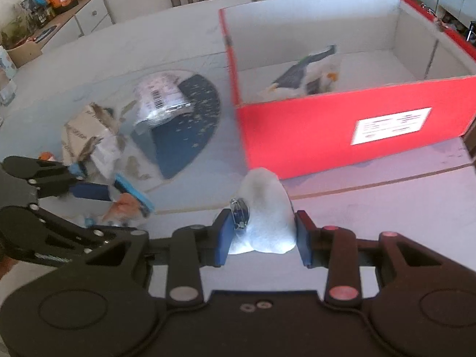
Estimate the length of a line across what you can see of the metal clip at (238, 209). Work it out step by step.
Real size ~ 1.8 cm
Opposite edges: (236, 198), (244, 229)
Apparent size = sqrt((244 - 236)**2 + (229 - 198)**2) = 32 px
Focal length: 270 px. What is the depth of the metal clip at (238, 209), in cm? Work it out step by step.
Depth = focal length * real size / apparent size = 270 * 1.8 / 32 = 15.2 cm
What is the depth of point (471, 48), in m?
0.23
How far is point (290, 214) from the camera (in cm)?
13.8
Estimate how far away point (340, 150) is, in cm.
25.6
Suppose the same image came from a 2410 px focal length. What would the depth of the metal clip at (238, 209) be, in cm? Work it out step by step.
Depth = focal length * real size / apparent size = 2410 * 1.8 / 32 = 135.6 cm
